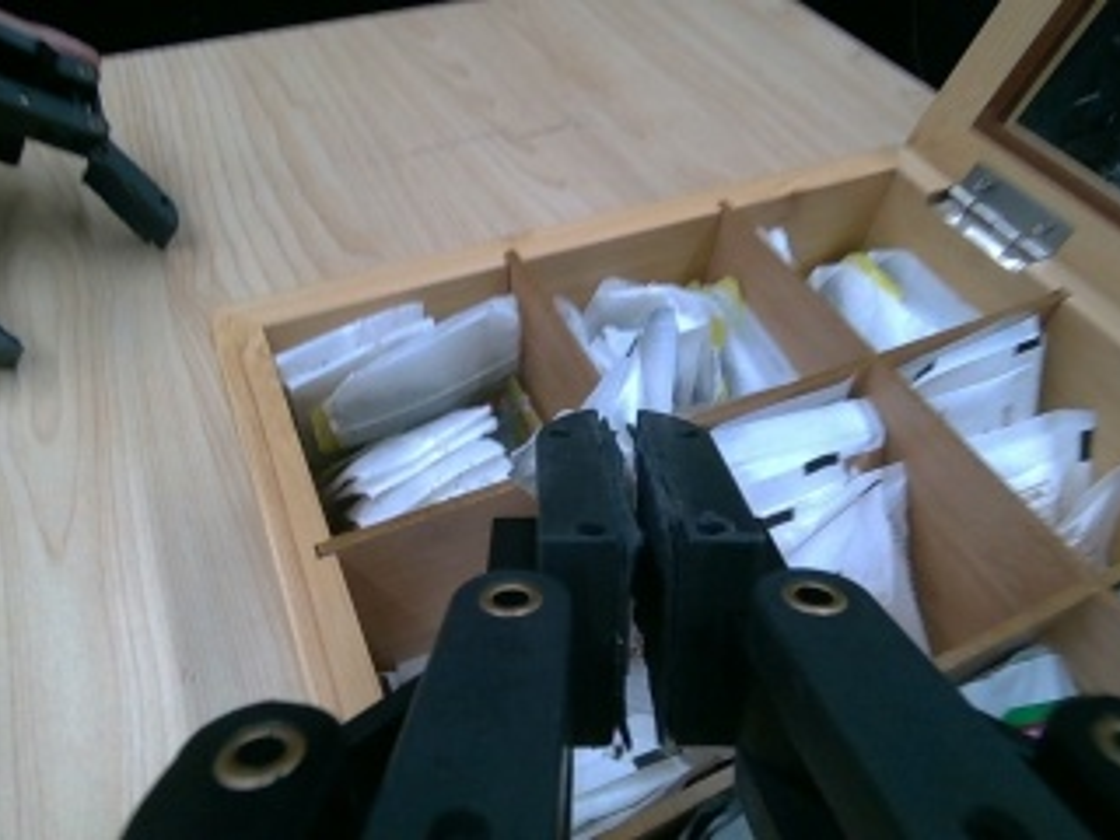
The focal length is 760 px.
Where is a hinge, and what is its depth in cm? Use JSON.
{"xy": [985, 208], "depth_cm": 23.7}
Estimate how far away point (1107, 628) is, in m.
0.15
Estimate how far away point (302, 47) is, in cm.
43.4
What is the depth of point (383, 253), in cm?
32.3
